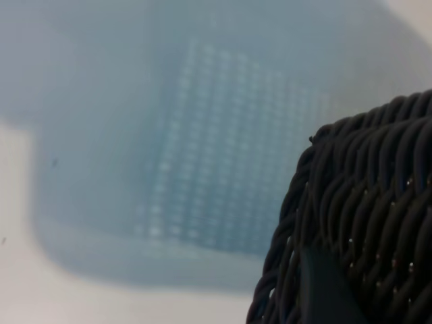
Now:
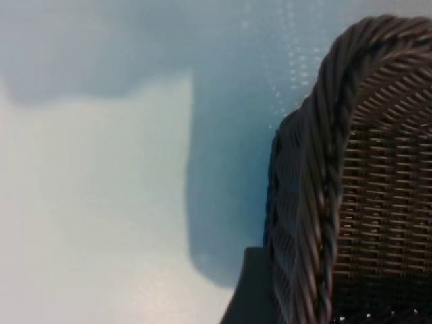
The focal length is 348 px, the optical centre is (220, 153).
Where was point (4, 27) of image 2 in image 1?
out of view
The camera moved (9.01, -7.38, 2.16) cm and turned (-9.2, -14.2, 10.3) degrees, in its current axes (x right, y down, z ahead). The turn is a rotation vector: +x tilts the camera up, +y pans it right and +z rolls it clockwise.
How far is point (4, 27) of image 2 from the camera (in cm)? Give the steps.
Match in image 1: out of view, so can't triangulate
Depth by eye ≈ 15.6 cm
